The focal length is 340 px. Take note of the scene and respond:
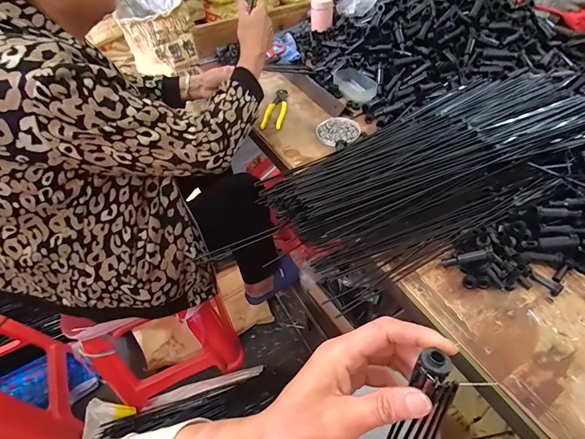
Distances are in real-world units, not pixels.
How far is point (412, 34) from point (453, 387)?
81.1cm

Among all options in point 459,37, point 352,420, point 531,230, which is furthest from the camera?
point 459,37

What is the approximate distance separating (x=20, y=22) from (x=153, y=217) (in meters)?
0.34

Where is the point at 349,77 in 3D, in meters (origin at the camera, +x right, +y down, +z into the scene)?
(0.141, -0.350, 0.846)

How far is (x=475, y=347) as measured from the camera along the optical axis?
0.42m

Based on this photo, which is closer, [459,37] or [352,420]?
[352,420]

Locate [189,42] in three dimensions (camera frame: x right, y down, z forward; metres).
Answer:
(-0.513, -0.877, 1.707)

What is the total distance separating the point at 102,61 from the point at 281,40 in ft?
2.12

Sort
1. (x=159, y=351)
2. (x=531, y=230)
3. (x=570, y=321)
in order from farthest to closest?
(x=159, y=351)
(x=531, y=230)
(x=570, y=321)

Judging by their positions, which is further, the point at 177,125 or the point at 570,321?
the point at 177,125

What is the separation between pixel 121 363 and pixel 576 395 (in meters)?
1.01

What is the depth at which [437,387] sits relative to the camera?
213 millimetres

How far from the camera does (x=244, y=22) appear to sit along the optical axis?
68.4 centimetres

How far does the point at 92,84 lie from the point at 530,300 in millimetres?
657

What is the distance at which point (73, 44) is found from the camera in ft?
1.60

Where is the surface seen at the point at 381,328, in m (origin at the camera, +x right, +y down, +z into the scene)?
(0.062, 0.075, 0.239)

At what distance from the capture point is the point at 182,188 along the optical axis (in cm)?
99.7

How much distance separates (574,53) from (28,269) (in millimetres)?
1228

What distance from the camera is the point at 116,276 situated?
660mm

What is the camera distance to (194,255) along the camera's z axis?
2.425 feet

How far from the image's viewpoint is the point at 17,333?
104.8 centimetres

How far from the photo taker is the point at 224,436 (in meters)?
0.26

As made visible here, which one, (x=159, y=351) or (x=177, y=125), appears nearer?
(x=177, y=125)
